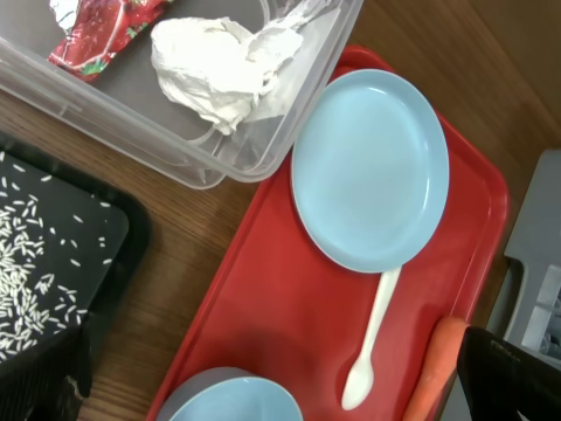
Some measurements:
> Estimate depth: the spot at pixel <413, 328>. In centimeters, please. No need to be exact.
41
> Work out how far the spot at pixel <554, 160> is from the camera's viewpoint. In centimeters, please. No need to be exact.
48
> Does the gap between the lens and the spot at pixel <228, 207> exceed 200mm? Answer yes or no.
Yes.
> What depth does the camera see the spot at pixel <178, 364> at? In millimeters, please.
290
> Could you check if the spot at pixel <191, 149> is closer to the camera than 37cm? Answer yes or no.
Yes.
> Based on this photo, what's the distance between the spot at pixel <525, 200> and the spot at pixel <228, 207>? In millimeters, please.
400
